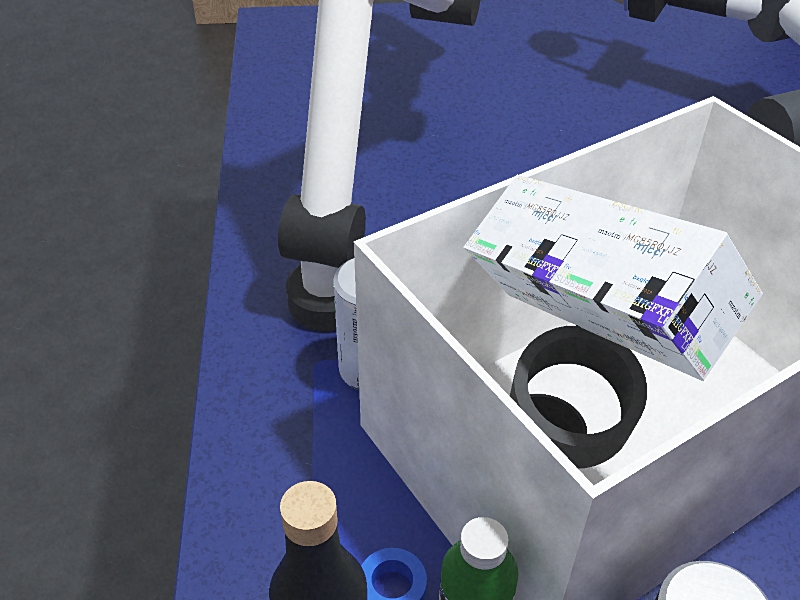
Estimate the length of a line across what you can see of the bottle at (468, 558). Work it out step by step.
Physical size ≈ 4.6 cm
Opposite edges: (444, 558), (513, 558)
Size in pixels = 513 - 444 = 69 px
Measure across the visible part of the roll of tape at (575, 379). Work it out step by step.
Physical size ≈ 9.6 cm
Opposite edges: (536, 338), (629, 436)
Size in pixels = √((629 - 536)² + (436 - 338)²) = 135 px
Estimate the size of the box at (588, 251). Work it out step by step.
Physical size ≈ 20.3 cm
Opposite edges: (492, 208), (744, 320)
Size in pixels = √((744 - 492)² + (320 - 208)²) = 276 px
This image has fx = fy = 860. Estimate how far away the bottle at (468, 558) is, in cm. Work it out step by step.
Distance from the camera = focal length · physical size / size in pixels = 860 · 4.6 / 69 = 57.3 cm
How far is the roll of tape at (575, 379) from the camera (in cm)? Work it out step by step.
Distance from the camera = focal length · physical size / size in pixels = 860 · 9.6 / 135 = 61.2 cm
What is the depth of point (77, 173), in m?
2.304
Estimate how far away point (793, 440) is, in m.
0.643
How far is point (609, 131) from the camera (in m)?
1.140
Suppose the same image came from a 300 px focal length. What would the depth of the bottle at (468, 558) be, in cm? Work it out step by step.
Distance from the camera = focal length · physical size / size in pixels = 300 · 4.6 / 69 = 20.0 cm
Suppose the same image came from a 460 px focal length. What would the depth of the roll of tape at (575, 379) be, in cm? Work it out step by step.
Distance from the camera = focal length · physical size / size in pixels = 460 · 9.6 / 135 = 32.7 cm
